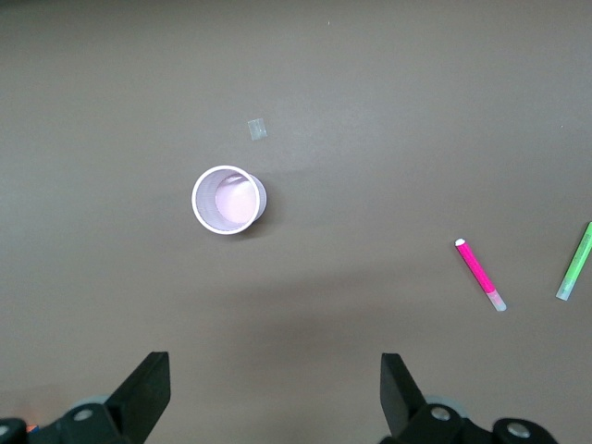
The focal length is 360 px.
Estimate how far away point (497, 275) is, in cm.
55.7
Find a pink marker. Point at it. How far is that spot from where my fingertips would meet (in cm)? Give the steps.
Where the fingertips would meet: at (276, 361), depth ≈ 16.4 cm
Pink marker: at (461, 244), depth ≈ 54.8 cm
Forward = object depth - fingertip depth = 54.8 - 16.4 = 38.4 cm
Right of the fingertips ≈ 25.9 cm
Down from the fingertips ≈ -3.4 cm
Straight-line distance = sqrt(forward^2 + right^2 + down^2) = sqrt(38.4^2 + 25.9^2 + (-3.4)^2) = 46.4 cm
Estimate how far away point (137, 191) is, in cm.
55.5
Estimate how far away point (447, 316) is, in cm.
56.5
